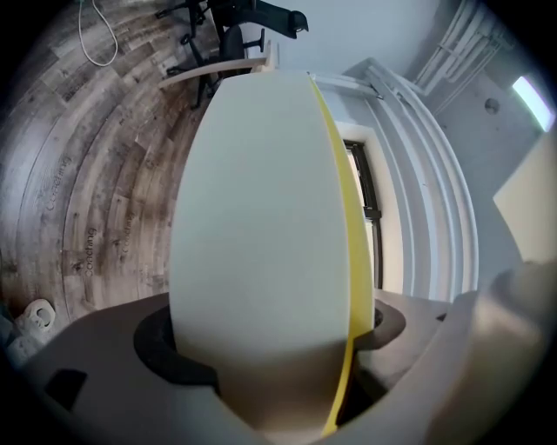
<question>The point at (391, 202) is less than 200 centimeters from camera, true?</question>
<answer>yes</answer>
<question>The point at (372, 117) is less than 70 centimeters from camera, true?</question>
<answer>no</answer>
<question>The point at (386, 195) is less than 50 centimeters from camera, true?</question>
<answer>no</answer>
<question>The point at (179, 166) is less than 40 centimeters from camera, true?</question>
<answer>no</answer>
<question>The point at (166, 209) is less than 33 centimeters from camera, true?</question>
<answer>no</answer>
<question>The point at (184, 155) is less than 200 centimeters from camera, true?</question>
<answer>yes</answer>
